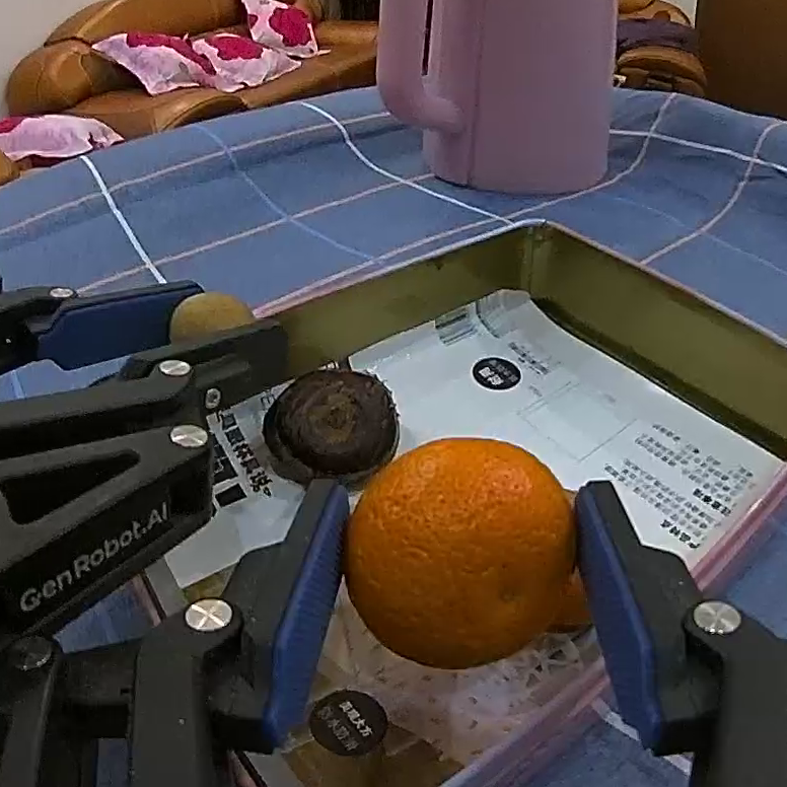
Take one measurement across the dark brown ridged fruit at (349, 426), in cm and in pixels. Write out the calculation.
Physical size ≈ 4.4 cm
Opposite edges: (262, 426), (399, 426)
Size in pixels = 399 - 262 = 137 px
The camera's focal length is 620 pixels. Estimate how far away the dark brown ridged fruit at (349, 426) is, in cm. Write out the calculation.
Depth = focal length × physical size / size in pixels = 620 × 4.4 / 137 = 19.9 cm
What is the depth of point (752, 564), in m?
0.17
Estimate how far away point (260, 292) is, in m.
0.29
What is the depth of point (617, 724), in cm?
13.2
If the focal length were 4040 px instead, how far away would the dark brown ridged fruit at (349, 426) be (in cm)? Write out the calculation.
Depth = focal length × physical size / size in pixels = 4040 × 4.4 / 137 = 129.8 cm
